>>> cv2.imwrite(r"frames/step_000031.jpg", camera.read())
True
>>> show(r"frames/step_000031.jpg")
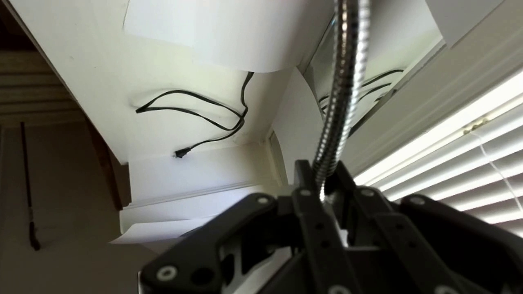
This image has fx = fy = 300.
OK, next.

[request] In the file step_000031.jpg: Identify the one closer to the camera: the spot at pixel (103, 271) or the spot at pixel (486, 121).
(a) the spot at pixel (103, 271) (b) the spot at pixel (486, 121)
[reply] b
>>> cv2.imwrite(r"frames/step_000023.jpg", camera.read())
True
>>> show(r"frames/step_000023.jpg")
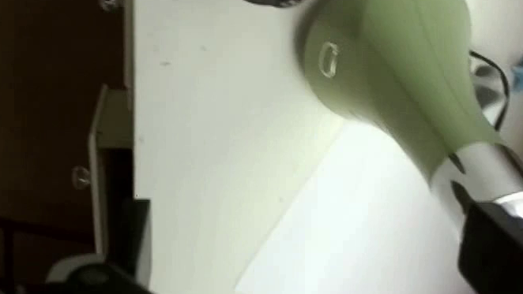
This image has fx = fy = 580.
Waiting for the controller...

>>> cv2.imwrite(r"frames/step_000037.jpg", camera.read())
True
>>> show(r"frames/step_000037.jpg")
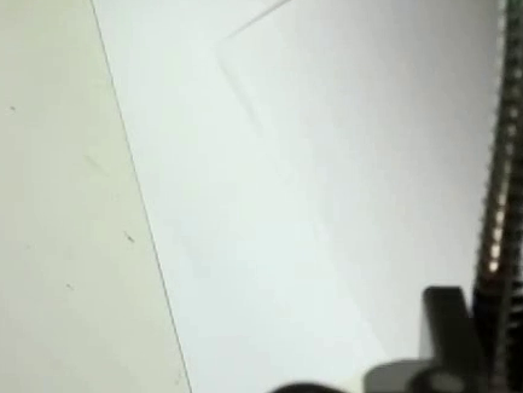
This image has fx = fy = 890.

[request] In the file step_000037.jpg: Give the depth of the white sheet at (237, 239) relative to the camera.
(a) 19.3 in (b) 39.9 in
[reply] a
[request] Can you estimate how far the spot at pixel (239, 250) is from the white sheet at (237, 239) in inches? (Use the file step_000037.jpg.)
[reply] 0.3 in
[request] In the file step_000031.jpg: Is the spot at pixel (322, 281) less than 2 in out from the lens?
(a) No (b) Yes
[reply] a
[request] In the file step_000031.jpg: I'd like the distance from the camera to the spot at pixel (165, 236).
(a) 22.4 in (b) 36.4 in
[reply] b
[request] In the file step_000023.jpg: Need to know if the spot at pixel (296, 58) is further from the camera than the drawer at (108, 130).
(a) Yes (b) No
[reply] b
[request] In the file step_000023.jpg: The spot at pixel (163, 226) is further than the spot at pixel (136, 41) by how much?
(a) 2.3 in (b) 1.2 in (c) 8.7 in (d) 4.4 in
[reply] d
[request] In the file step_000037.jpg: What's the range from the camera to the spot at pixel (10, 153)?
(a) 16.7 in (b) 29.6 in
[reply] a
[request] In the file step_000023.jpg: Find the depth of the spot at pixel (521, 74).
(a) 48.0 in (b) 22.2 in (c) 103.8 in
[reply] b
